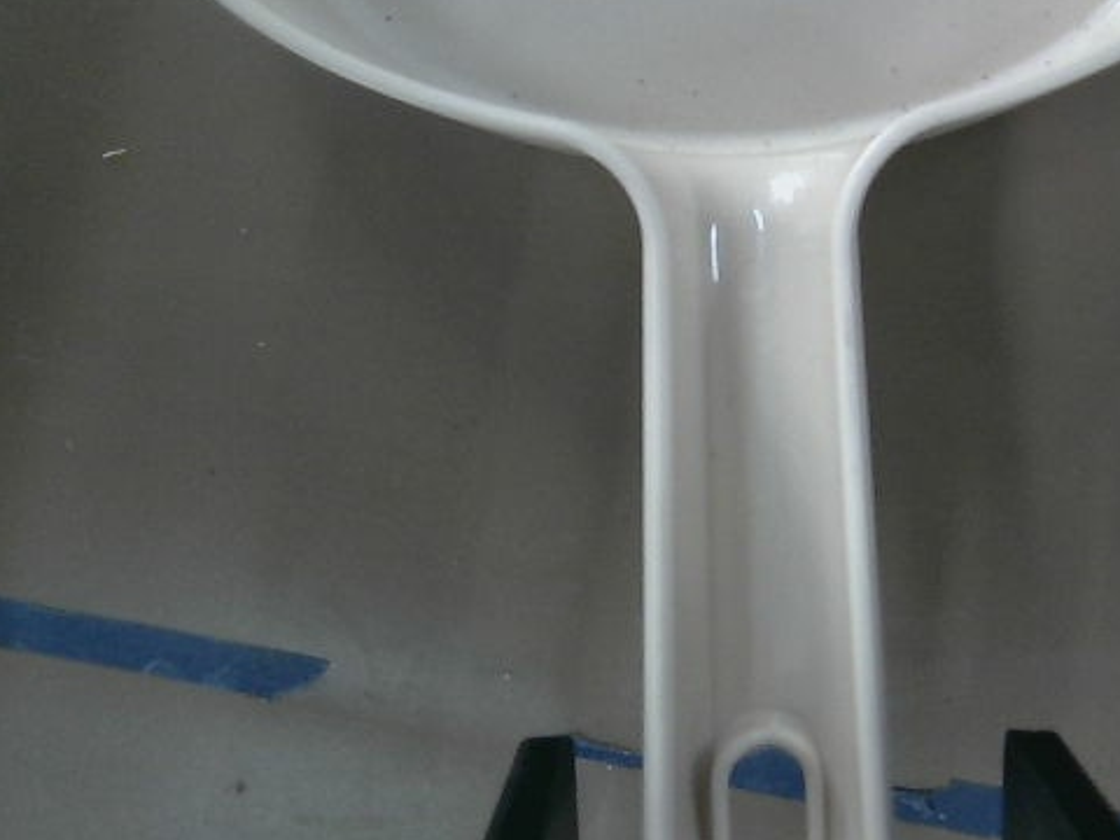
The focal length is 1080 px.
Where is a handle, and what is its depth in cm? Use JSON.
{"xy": [759, 584], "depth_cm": 13.4}
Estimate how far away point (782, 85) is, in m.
0.207
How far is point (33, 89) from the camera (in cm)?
21.9
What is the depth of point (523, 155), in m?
0.214
